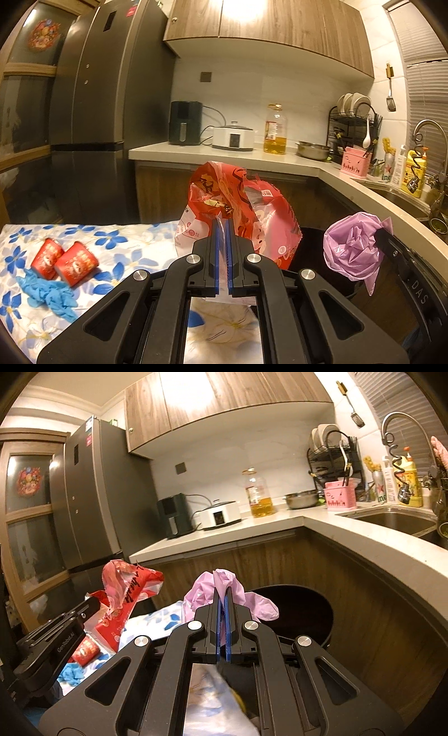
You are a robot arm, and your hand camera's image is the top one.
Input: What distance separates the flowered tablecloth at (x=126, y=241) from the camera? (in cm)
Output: 37.3 cm.
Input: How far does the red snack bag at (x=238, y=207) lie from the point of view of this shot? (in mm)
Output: It's about 142 mm away.
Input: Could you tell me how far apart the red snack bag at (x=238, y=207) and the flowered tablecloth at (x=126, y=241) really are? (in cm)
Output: It's about 36.8 cm.
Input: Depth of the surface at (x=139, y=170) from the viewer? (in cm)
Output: The surface at (x=139, y=170) sits about 84.1 cm away.
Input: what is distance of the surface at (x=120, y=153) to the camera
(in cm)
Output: Around 72.9 cm.
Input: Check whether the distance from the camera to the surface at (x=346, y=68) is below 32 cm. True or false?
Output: false
